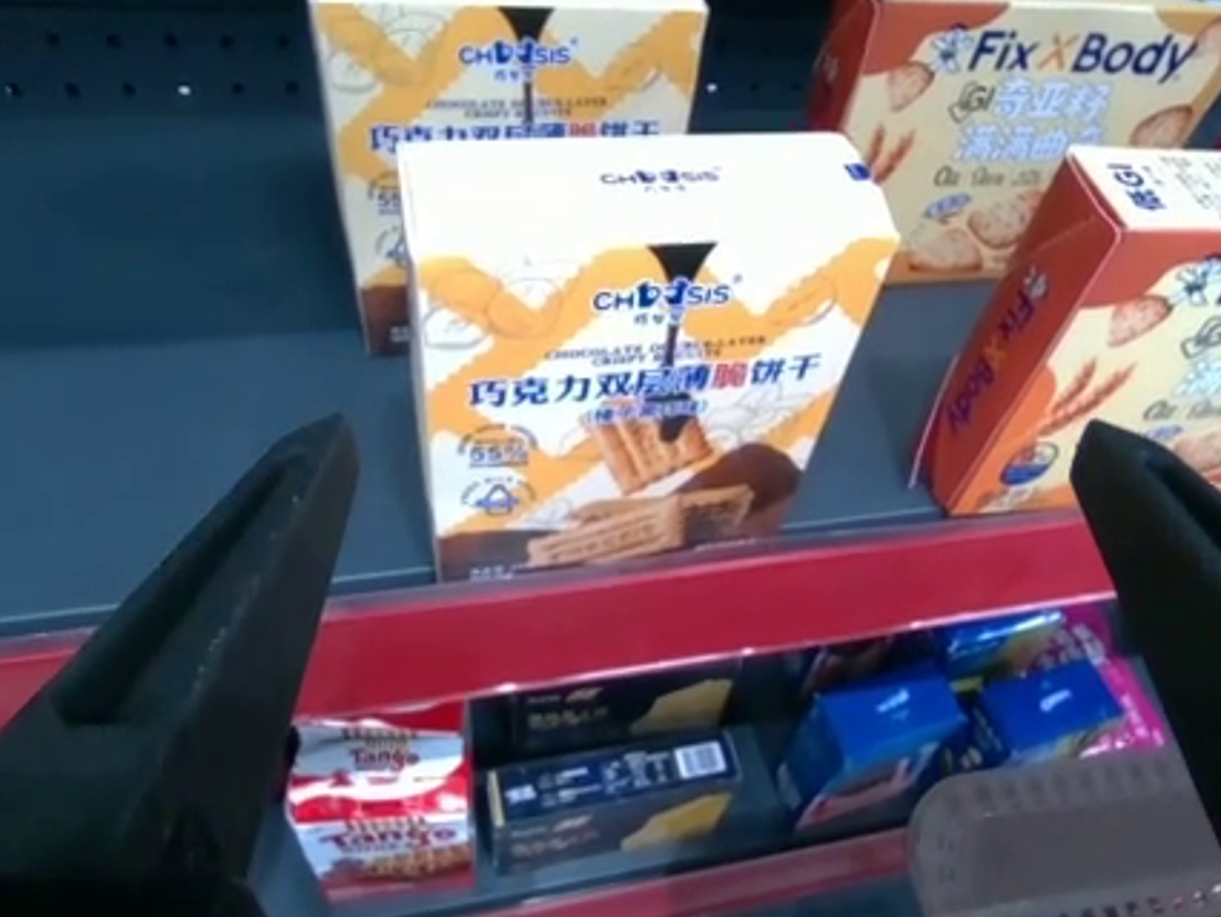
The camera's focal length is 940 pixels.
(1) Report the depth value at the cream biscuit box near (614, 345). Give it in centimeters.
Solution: 23.4 centimeters
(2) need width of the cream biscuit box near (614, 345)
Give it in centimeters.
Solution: 11.8 centimeters
